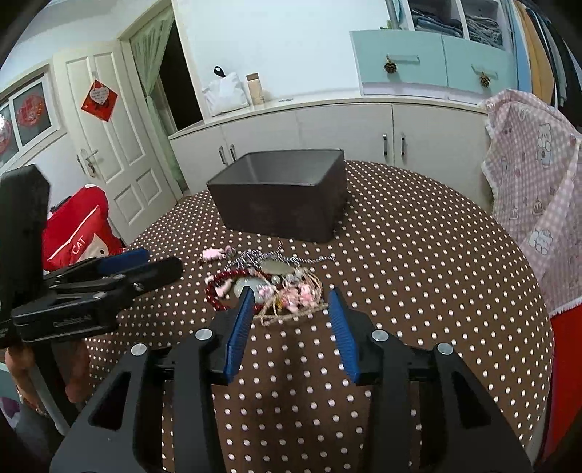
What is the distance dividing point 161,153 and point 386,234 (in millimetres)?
2296

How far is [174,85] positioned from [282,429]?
2.475 meters

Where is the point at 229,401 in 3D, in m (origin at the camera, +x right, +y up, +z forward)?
(-0.042, -0.112, 0.121)

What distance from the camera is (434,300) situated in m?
0.147

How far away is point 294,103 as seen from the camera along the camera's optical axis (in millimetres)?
776

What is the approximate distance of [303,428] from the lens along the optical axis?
0.330 ft

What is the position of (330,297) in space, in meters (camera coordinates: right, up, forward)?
(0.021, -0.031, 0.114)

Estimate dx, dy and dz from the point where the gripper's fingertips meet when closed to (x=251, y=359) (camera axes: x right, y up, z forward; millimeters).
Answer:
(-29, -51, 16)

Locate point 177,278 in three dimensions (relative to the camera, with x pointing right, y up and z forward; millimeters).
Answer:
(-76, -28, 137)

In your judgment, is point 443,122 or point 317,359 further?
point 443,122

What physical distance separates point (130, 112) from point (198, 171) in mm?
1227

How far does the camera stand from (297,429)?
0.329ft

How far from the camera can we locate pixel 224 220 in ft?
0.895

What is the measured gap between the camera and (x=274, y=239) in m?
0.246

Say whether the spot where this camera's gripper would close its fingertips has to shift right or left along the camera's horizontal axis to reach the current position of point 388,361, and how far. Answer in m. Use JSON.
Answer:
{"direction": "right", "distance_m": 0.030}

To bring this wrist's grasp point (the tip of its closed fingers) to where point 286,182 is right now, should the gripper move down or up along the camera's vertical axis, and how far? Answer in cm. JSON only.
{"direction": "up", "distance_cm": 8.5}

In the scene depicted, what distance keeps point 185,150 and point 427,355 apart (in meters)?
1.278

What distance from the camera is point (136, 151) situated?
1554mm

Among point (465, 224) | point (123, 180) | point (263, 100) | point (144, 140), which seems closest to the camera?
point (465, 224)

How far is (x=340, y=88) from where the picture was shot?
3.334ft

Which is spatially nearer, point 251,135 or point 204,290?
point 204,290

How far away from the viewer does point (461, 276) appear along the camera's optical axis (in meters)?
0.153

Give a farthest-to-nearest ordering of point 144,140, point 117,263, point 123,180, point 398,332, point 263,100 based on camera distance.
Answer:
point 144,140 > point 123,180 > point 263,100 > point 117,263 > point 398,332

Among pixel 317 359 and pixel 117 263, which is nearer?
pixel 317 359

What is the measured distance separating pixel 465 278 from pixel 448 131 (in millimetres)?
747

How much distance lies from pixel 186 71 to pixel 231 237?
2.073 meters

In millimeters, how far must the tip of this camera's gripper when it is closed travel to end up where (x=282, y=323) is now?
47
